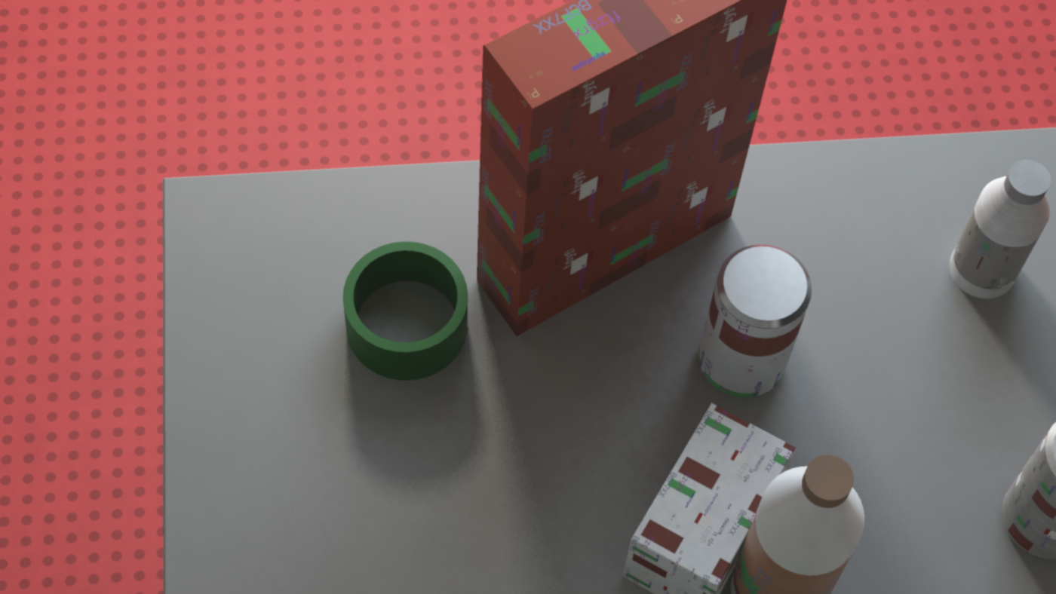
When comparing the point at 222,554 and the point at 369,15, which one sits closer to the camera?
the point at 222,554

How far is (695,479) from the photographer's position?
51.50 inches

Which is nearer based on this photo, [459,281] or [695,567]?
[695,567]

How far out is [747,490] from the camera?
1.306 meters

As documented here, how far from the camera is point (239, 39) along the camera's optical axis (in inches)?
91.51

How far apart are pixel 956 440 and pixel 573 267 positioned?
0.309 m

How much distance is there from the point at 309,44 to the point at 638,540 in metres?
1.190

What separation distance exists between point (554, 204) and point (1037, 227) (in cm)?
36.2

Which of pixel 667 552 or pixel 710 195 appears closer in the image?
pixel 667 552

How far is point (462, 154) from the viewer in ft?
7.414

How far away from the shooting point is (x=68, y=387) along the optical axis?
6.896 feet

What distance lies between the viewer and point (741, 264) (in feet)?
4.372

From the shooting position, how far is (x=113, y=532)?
202.6cm

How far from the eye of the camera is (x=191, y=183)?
1488 mm

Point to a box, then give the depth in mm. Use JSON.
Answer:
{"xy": [706, 507], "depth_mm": 1299}

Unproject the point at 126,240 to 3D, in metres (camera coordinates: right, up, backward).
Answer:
(-0.459, 0.064, -2.189)

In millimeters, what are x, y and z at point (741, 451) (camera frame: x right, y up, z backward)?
(147, -106, -1319)

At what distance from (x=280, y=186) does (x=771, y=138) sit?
36.86 inches
